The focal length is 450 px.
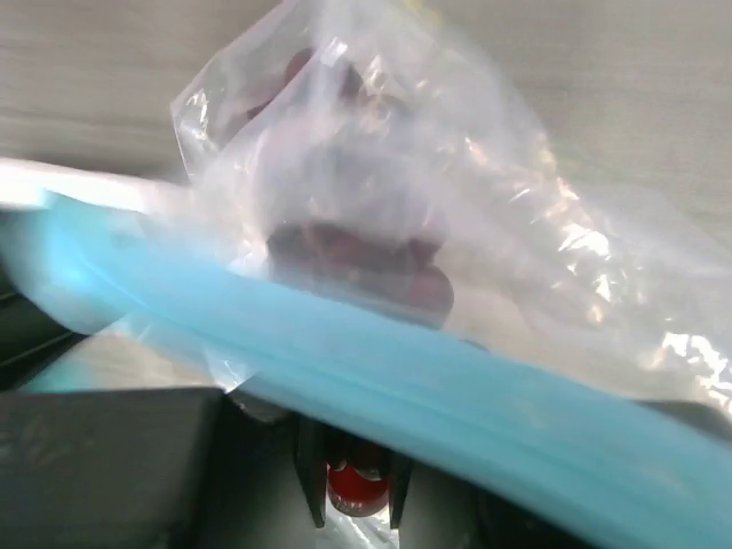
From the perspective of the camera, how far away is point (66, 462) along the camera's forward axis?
32 mm

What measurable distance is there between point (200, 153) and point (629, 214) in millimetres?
289

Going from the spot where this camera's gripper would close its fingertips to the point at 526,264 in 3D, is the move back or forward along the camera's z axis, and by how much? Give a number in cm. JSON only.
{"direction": "forward", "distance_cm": 12.8}

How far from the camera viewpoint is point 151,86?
315 millimetres

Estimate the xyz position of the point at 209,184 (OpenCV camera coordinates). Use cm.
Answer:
(-11.3, -6.4, 32.0)

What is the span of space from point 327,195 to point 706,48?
0.778 feet

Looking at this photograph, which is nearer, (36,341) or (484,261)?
(36,341)

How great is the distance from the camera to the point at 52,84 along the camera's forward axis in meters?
0.329

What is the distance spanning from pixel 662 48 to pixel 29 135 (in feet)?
1.446

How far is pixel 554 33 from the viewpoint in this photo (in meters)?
0.262

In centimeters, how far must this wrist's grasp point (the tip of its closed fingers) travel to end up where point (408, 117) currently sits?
18.4

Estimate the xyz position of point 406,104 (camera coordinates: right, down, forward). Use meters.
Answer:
(0.025, -0.108, 0.286)

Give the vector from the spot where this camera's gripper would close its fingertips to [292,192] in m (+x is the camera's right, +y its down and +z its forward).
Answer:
(-0.050, -0.074, 0.162)

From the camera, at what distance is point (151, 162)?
329mm

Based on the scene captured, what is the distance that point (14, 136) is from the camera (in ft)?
1.134

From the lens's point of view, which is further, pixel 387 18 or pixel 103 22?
pixel 103 22

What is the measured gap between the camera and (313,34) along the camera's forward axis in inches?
11.32

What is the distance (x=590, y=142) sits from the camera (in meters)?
0.272

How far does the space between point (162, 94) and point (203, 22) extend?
0.057 metres

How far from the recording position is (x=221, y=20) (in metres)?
0.296

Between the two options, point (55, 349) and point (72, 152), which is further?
point (72, 152)

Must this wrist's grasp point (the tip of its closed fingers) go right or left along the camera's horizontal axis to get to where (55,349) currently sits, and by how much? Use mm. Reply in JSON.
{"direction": "left", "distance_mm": 93}

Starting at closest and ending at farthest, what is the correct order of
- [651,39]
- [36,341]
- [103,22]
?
1. [36,341]
2. [651,39]
3. [103,22]

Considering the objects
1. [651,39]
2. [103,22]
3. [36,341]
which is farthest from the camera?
[103,22]

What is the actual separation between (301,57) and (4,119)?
0.245 m

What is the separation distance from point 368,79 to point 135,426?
0.288m

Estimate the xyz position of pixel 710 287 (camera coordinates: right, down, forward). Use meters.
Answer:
(0.211, 0.008, 0.273)
